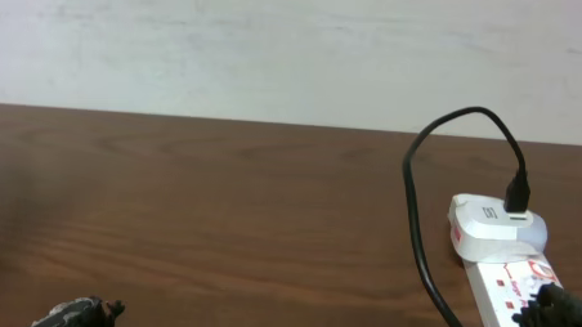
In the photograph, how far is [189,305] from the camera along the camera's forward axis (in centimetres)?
31.7

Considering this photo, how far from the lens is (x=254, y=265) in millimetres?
356

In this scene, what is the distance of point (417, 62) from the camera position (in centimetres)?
56.7

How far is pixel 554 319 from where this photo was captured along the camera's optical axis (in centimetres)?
7.9

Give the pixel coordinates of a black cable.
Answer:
(426, 273)

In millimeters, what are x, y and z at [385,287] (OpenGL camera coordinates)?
(77, -100, -330)

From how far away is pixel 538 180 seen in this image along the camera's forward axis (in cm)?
47.9

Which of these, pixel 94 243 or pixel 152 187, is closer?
pixel 94 243

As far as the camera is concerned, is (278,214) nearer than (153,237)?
No

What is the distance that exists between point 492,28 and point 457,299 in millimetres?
377

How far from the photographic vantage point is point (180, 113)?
0.654 metres

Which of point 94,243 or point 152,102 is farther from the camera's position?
point 152,102

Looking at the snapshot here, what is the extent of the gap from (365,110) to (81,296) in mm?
431

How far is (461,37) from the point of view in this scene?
0.544 m

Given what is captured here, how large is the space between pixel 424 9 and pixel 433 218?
0.282m

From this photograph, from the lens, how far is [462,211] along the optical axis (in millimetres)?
332

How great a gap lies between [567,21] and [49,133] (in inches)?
27.70

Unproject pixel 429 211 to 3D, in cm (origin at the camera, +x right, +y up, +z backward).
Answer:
(14.4, -5.0, -42.4)

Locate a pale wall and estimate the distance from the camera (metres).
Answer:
(314, 27), 0.568 metres
